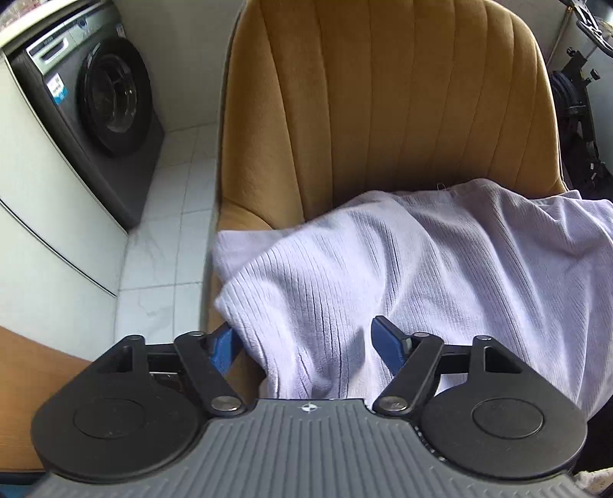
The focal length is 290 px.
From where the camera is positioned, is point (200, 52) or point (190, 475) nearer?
point (190, 475)

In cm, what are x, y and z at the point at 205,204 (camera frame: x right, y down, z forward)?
(-38.1, -19.2, 102.1)

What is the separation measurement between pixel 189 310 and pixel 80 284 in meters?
0.363

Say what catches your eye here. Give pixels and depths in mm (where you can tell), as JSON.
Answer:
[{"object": "grey washing machine", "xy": [99, 115], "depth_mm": 673}, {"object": "pale lilac ribbed garment", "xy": [402, 276]}, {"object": "mustard-yellow chair", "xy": [383, 115], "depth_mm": 285}]

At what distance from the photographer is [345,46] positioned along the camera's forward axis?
0.755 ft

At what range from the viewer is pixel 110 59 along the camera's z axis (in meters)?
0.649

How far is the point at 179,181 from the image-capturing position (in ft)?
3.539

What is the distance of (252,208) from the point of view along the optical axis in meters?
0.287

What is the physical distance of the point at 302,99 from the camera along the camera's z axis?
0.262 metres

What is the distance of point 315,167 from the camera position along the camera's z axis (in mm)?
315

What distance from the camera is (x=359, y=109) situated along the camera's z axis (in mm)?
278

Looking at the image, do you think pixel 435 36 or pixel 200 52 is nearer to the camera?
pixel 435 36

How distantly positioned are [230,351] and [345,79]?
10.66 inches

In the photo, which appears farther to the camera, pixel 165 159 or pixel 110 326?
pixel 165 159

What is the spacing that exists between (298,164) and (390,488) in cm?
30.5

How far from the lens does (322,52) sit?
0.764 ft

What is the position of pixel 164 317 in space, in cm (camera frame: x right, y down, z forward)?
(-45.1, 19.5, 82.0)

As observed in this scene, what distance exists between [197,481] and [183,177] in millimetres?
1214
